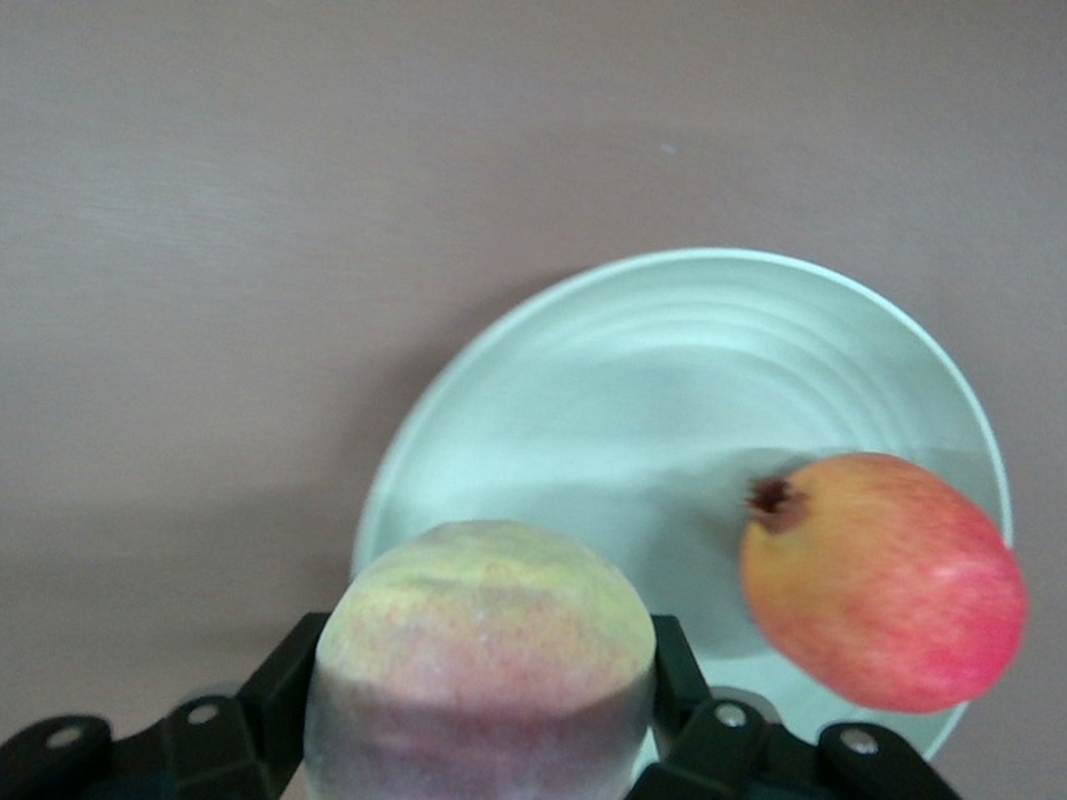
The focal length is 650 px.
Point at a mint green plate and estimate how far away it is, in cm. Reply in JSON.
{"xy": [612, 415], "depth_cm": 22.5}
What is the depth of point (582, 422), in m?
0.223
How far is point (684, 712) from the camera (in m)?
0.117
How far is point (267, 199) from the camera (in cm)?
20.7
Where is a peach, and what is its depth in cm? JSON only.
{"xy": [484, 662], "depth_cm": 12.4}
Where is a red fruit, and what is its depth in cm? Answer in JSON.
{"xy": [884, 584], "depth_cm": 17.6}
